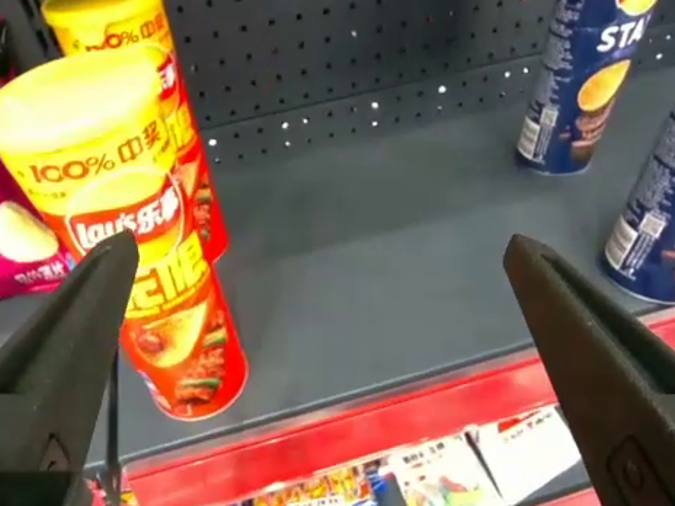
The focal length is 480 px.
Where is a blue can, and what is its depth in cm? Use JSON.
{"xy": [598, 26], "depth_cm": 34.4}
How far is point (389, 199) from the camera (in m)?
0.439
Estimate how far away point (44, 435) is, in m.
0.079
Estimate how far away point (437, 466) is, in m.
0.637
